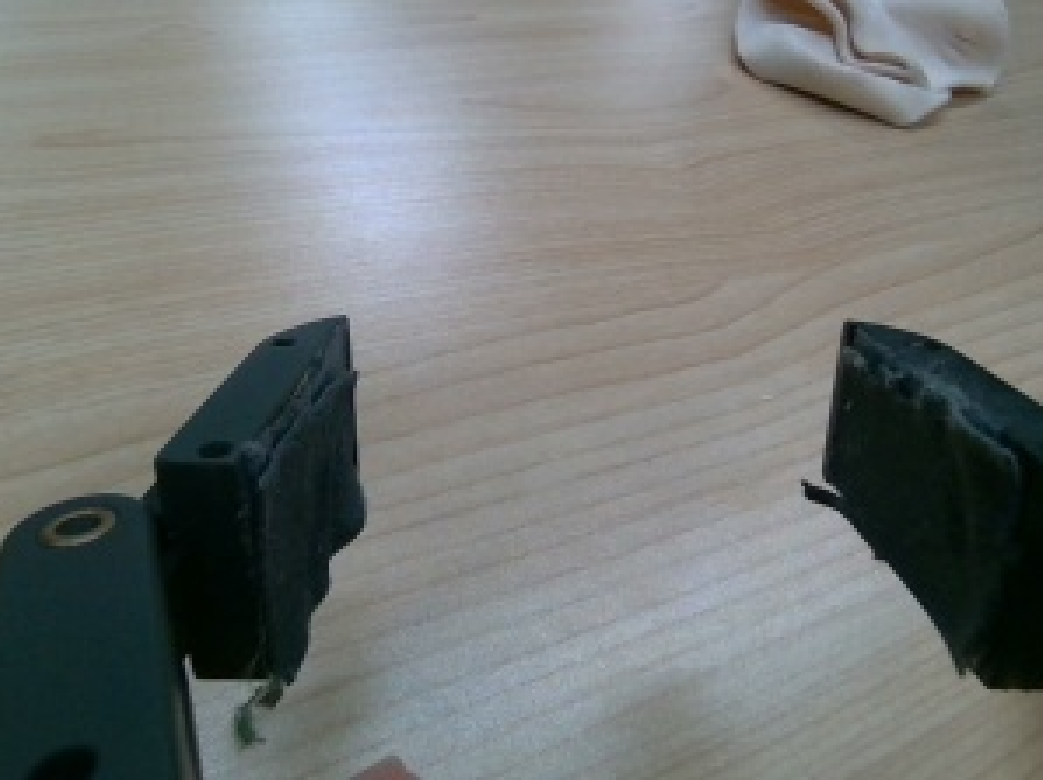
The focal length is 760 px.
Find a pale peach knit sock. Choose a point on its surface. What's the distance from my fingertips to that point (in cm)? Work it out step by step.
Where the fingertips would meet: at (583, 411), depth: about 11.4 cm
Pale peach knit sock: at (876, 43), depth: about 27.5 cm
Forward = object depth - fingertip depth = 27.5 - 11.4 = 16.1 cm
Right of the fingertips: about 12.1 cm
Down from the fingertips: about -12.3 cm
Distance = sqrt(forward^2 + right^2 + down^2) = sqrt(16.1^2 + 12.1^2 + (-12.3)^2) = 23.6 cm
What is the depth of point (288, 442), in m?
0.07
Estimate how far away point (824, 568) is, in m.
0.14
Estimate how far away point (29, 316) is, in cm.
15.2
